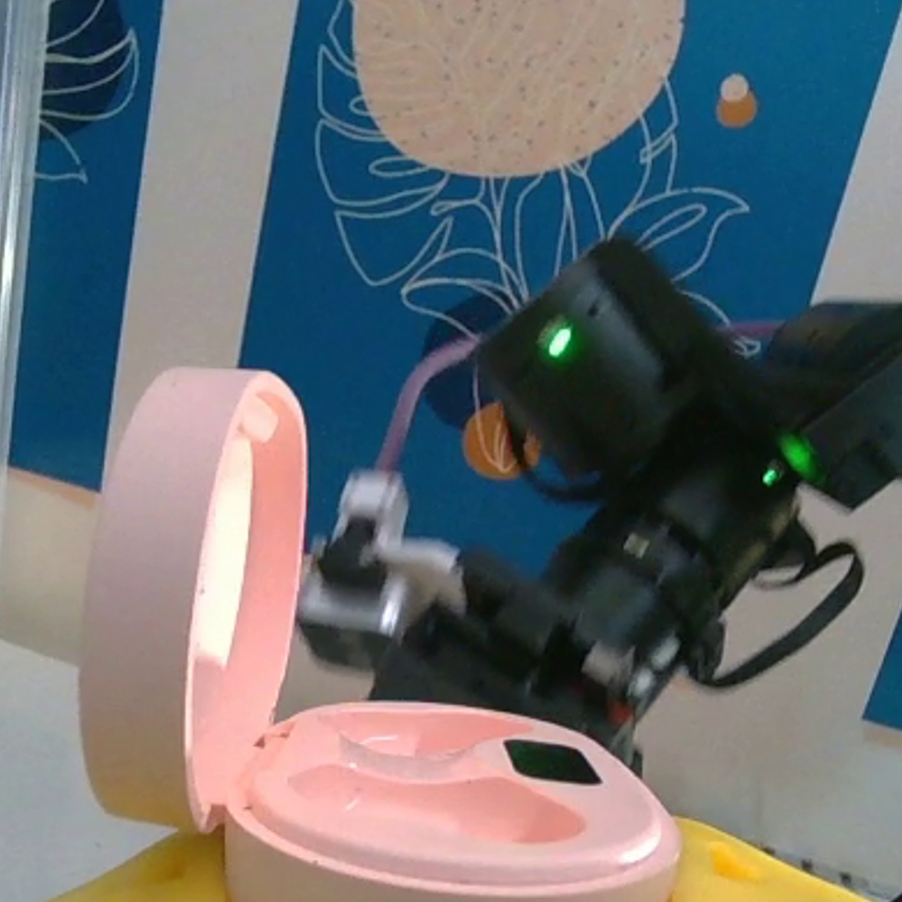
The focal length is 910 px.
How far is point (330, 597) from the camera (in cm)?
31.4
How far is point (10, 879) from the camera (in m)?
0.503
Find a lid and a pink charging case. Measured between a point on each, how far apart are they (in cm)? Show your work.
Lid: at (172, 601), depth ~ 7.0 cm
Pink charging case: at (439, 893), depth ~ 6.3 cm
Difference in the image plane ~ 2.8 cm
Depth difference = 7.0 - 6.3 = 0.7 cm
Straight-line distance = sqrt(difference in the image plane**2 + depth difference**2) = sqrt(2.8**2 + 0.7**2) = 2.9 cm
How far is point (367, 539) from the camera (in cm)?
31.7
